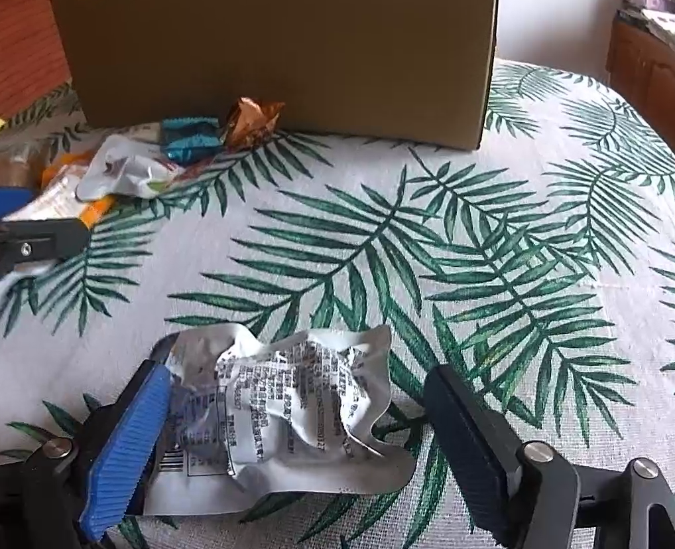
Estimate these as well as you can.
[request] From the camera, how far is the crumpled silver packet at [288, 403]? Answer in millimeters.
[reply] 104 millimeters
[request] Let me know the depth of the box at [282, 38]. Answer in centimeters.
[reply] 20.2 centimeters
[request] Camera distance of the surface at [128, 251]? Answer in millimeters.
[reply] 173 millimeters
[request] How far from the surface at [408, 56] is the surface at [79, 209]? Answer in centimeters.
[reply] 19.3 centimeters
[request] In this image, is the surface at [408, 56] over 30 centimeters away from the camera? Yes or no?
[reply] no
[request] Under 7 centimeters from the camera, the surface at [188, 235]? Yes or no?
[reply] no
